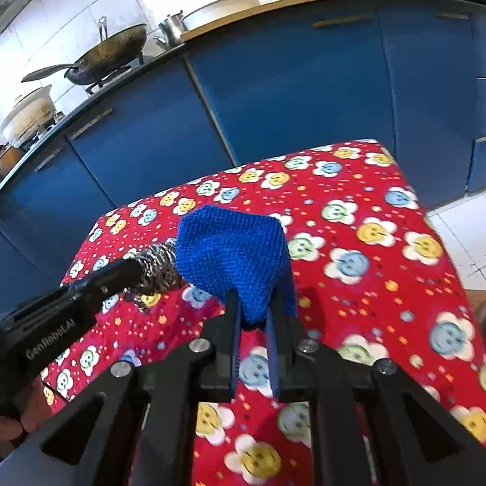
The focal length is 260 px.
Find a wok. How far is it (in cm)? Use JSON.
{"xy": [119, 49], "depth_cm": 55.9}
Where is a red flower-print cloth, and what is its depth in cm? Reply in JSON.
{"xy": [377, 285], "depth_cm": 19.1}
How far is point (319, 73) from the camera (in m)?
0.51
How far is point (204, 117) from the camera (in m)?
0.57
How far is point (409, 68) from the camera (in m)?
0.49
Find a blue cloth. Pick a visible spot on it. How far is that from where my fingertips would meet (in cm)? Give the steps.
Where the fingertips would meet: at (252, 301), depth ≈ 12.9 cm
Blue cloth: at (225, 249), depth ≈ 12.2 cm
Ahead = object depth - fingertip depth = 12.2 - 12.9 = -0.7 cm
Right of the fingertips ≈ -1.3 cm
Down from the fingertips ≈ -2.8 cm
Distance = sqrt(ahead^2 + right^2 + down^2) = sqrt((-0.7)^2 + (-1.3)^2 + (-2.8)^2) = 3.2 cm
